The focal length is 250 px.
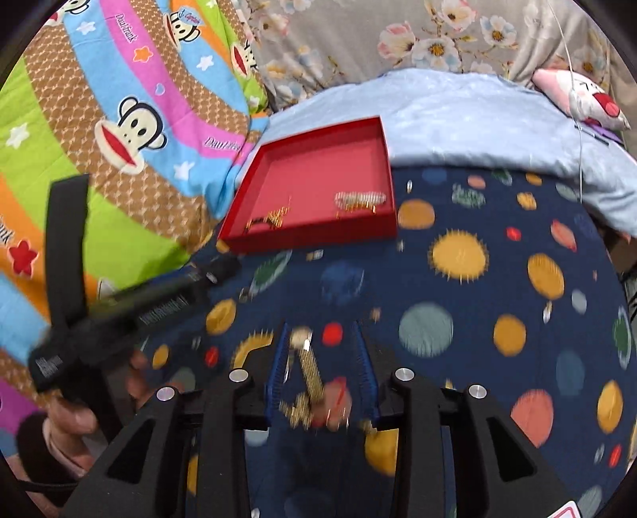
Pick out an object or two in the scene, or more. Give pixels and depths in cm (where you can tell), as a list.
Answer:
- pale bracelet (358, 201)
- gold watch (306, 370): 20.7 cm
- gold chain (268, 219)
- red tray (306, 238): 30.5 cm

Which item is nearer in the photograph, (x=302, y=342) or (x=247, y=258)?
(x=302, y=342)

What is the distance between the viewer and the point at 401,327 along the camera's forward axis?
20.9 cm

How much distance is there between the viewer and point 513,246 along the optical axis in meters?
0.218

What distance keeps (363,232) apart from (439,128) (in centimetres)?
33.7

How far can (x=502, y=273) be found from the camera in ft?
0.668

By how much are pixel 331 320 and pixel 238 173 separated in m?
0.435

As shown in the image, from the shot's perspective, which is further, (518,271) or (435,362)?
(518,271)

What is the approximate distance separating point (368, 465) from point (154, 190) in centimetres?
57.0

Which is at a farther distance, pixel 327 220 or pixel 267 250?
pixel 267 250

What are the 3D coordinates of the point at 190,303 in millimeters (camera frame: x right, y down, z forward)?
(-72, 19, 123)

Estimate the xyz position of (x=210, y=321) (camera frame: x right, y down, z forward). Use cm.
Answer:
(-13.8, 6.7, 28.4)

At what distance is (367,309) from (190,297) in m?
0.163

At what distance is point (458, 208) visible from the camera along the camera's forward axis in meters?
0.283

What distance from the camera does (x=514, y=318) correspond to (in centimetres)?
16.9

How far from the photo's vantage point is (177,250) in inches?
15.87

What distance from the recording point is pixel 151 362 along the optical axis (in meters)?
0.262

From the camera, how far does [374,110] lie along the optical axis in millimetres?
585
